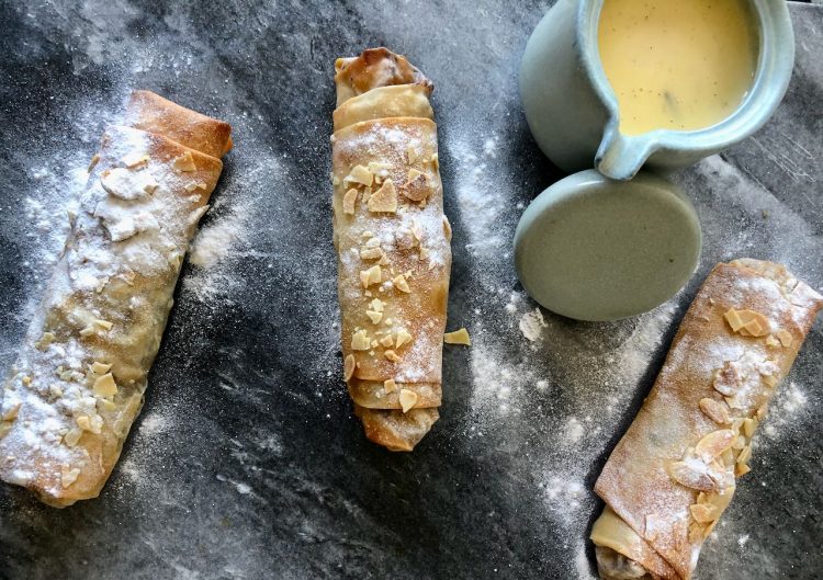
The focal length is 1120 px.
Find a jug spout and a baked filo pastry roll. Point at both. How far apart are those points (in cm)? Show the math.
Jug spout: at (621, 155), depth ≈ 37.9 cm
Baked filo pastry roll: at (391, 246), depth ≈ 41.3 cm
Difference across the image ≈ 8.4 cm
Depth difference = 41.3 − 37.9 = 3.4 cm
Distance = √(difference across the image² + depth difference²) = √(8.4² + 3.4²) = 9.1 cm
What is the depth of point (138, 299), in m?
0.411
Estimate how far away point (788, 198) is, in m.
0.453
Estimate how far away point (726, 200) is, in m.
0.451
